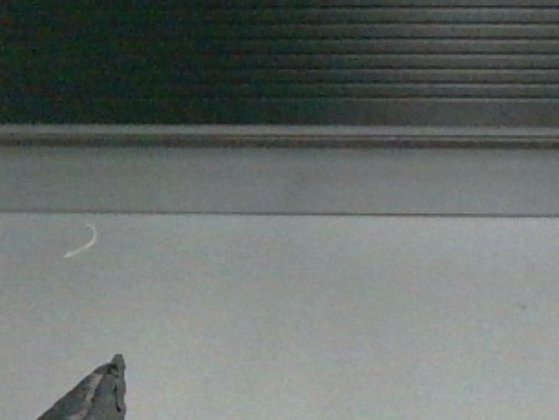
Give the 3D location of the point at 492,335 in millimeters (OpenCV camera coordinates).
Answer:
(302, 178, 1014)

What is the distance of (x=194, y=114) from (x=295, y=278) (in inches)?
11.81

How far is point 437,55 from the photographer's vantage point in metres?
1.04

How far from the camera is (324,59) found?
1070mm

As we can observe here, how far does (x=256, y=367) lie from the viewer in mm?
992

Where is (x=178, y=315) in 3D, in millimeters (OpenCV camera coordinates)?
(-148, 157, 1110)

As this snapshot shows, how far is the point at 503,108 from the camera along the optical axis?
1063mm

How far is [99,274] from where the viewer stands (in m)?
1.22

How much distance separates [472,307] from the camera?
1.07 m

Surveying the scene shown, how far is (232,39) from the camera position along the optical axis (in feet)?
3.52

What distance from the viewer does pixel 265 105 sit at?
1.12m

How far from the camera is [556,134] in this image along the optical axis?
107.3cm

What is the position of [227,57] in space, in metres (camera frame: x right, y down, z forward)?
(-0.074, -0.224, 1.090)
